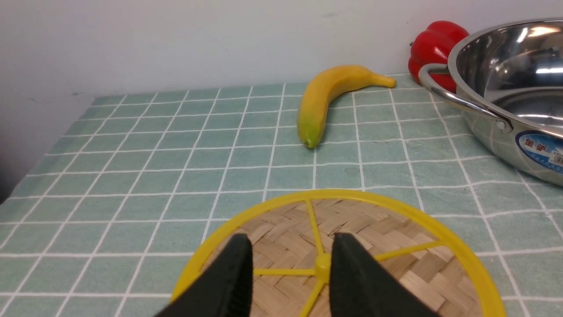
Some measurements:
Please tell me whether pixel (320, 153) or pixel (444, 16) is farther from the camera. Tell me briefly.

For pixel (320, 153) versus pixel (444, 16), the deeper object is pixel (444, 16).

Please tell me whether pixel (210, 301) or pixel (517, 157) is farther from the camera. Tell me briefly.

For pixel (210, 301) versus pixel (517, 157), the deeper object is pixel (517, 157).

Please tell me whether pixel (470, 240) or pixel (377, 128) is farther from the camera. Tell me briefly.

For pixel (470, 240) versus pixel (377, 128), the deeper object is pixel (377, 128).

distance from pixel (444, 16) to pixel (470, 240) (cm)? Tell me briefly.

The real-world distance between pixel (444, 16) and pixel (470, 240) is approximately 30.8 centimeters.

